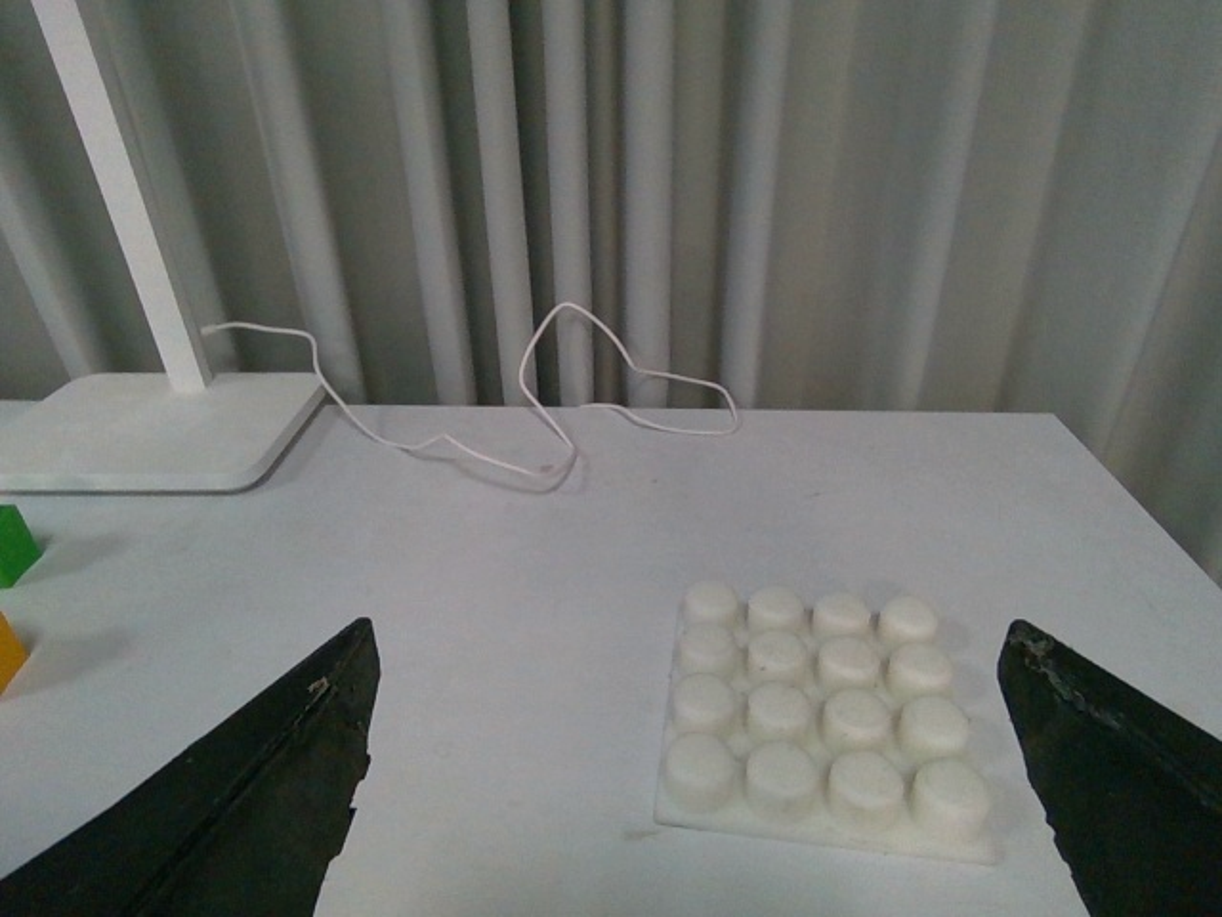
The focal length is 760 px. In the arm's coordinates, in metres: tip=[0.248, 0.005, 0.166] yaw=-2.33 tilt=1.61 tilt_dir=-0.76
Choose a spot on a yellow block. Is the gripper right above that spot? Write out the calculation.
Yellow block: pixel (14, 654)
Where the gripper would land: below the image
Error right in the image ≈ -0.300 m
Error up in the image ≈ 0.197 m
Image right, in the arm's axes = (cos(yaw), sin(yaw)) = (cos(-2.33), sin(-2.33)) = (-0.688, -0.725)
Image up, in the arm's axes = (-sin(yaw), cos(yaw)) = (0.725, -0.688)
Move = error right × image right + error up × image up = -0.300 × (-0.688, -0.725) + 0.197 × (0.725, -0.688) = (0.349, 0.082) m
New position = tip + move = (0.248, 0.005) + (0.349, 0.082) = (0.597, 0.087) m
Length of the move = √(0.349² + 0.082²) = 0.359 m
Lined up (within 0.02 m)? 0.359 ≥ 0.02, so no
